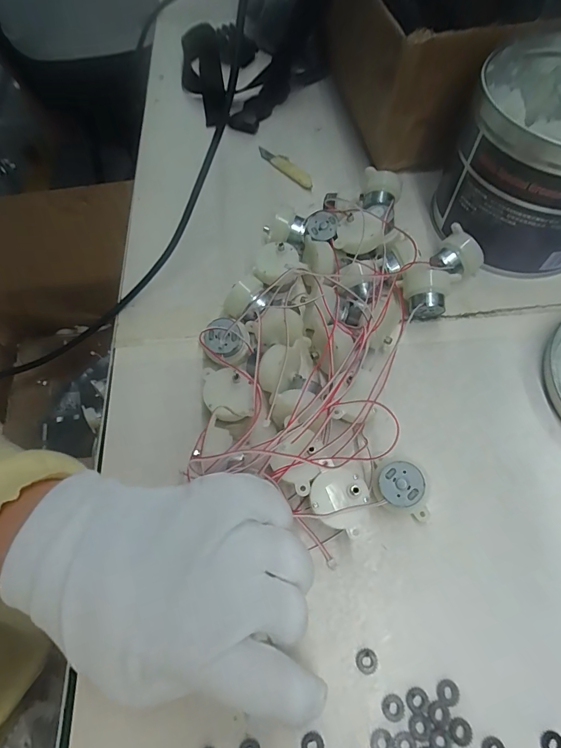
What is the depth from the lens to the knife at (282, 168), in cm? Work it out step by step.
Edges: (258, 147), (312, 186)
Actual span parallel to the image plane ≈ 6.3 cm
Span in pixels = √((312 - 258)² + (186 - 147)²) = 67 px
Focal length ≈ 400 px
Distance = focal length × actual span / span in pixels = 400 × 6.3 / 67 = 37.6 cm
